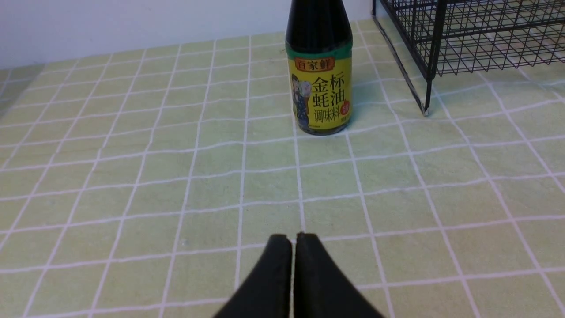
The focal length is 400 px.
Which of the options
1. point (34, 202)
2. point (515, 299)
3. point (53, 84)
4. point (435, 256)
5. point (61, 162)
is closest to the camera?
point (515, 299)

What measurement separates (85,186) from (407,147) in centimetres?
28.4

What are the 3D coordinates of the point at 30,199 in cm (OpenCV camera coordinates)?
(-22.2, 3.1, 35.0)

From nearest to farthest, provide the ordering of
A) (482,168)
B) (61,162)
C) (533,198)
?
(533,198) < (482,168) < (61,162)

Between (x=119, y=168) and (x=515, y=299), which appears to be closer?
(x=515, y=299)

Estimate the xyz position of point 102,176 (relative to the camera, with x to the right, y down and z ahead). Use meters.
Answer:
(-0.166, 0.011, 0.364)

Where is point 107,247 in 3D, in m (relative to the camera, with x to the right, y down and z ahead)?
(-0.134, 0.063, 0.303)

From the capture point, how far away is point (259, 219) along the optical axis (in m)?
0.305

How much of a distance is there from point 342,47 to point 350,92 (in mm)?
51

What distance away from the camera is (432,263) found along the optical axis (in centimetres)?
26.2

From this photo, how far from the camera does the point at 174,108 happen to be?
43.3cm

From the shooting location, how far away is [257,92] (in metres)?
0.439

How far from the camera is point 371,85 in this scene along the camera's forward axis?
42.1 centimetres

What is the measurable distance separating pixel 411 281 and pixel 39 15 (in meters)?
0.545

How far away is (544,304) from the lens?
0.233m

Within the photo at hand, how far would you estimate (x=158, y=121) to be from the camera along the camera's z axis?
0.418m

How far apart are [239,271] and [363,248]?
0.284ft

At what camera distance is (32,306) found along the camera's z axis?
0.271m

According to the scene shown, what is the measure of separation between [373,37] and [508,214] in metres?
0.295

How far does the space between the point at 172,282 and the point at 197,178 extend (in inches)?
3.97

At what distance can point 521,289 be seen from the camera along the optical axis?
0.242 meters

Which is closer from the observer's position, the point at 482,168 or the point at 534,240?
the point at 534,240

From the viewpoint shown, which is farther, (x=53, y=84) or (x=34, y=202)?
(x=53, y=84)
